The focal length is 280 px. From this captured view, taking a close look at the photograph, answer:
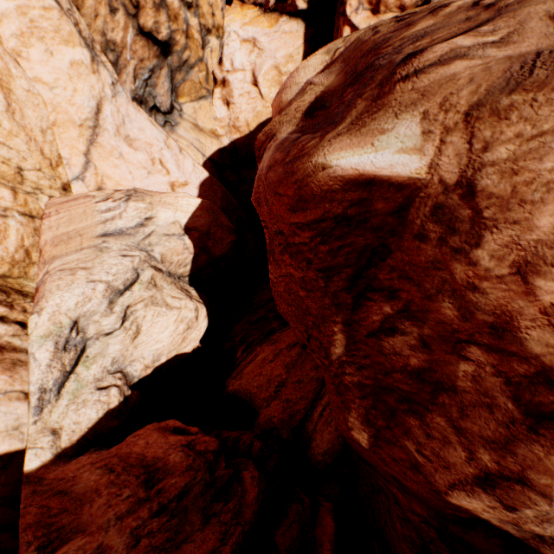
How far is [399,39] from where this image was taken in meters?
6.65

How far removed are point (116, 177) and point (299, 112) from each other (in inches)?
371

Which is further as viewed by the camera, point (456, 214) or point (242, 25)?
point (242, 25)

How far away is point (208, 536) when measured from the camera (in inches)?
243

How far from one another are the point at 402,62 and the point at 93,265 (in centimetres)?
969

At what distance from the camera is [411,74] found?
15.2ft

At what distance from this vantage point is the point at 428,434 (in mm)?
4797

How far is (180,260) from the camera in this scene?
39.4 feet

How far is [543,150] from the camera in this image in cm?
324

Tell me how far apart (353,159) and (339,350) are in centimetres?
378

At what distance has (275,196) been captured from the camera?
6.23m

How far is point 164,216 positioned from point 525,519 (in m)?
12.2

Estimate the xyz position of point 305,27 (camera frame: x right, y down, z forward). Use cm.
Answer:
(226, -1945, 2158)

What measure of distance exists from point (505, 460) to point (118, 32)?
23.6 metres

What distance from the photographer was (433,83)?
4406mm

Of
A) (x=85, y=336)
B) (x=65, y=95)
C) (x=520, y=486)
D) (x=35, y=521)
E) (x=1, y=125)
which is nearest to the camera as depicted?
(x=520, y=486)

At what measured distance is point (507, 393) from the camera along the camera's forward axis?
3805 mm

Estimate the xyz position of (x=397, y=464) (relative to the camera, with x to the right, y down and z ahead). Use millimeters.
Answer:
(2493, 3869, 5719)

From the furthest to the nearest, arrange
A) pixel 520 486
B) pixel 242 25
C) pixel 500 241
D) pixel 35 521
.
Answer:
pixel 242 25 > pixel 35 521 > pixel 520 486 > pixel 500 241

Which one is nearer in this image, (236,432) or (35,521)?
(35,521)

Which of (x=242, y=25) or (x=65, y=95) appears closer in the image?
(x=65, y=95)

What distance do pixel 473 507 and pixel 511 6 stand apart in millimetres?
9261

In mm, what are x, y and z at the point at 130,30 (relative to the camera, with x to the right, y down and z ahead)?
(-8558, -14364, 16156)
